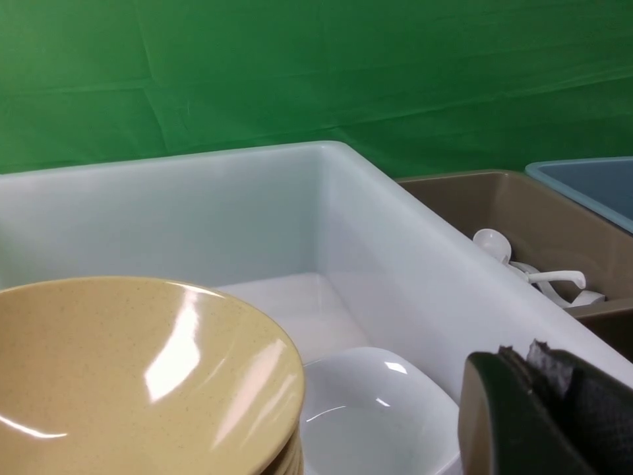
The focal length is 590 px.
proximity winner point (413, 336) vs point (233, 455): point (233, 455)
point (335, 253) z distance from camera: 64.6 centimeters
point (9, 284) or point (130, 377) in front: point (130, 377)
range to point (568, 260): 65.4 centimeters
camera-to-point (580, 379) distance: 10.2 centimeters
